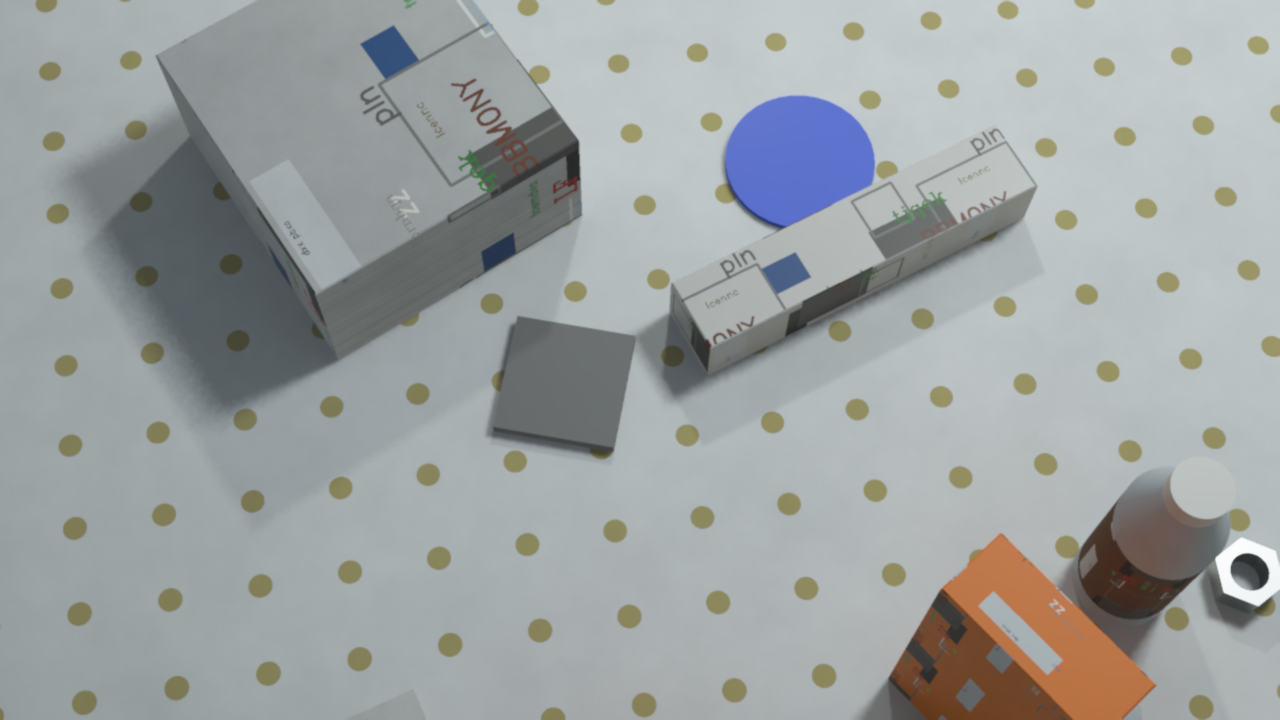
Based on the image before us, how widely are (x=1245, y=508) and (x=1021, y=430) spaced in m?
0.126

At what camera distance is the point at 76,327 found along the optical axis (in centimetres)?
105.4

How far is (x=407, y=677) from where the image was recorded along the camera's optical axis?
0.982 m

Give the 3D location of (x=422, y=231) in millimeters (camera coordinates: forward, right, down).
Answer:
(980, -113, -66)

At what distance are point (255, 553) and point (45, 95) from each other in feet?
1.027

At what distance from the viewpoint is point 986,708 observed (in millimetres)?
882

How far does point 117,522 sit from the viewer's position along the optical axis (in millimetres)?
1012

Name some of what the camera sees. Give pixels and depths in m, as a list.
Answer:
- box (850, 249): 1.032 m

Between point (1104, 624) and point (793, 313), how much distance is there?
0.232 m

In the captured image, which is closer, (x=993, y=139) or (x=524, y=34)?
(x=993, y=139)

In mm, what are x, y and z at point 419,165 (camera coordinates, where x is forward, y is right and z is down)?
(994, -116, -102)

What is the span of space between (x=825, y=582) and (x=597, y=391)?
16.1cm

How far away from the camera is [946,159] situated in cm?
105.4

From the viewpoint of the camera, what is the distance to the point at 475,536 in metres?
1.011

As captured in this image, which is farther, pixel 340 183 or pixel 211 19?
pixel 211 19

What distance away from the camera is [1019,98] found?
43.91 inches

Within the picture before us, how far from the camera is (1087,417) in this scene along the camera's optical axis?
1.040 metres

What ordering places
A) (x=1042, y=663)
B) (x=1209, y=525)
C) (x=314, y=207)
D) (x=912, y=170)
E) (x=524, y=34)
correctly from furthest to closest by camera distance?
1. (x=524, y=34)
2. (x=912, y=170)
3. (x=314, y=207)
4. (x=1209, y=525)
5. (x=1042, y=663)
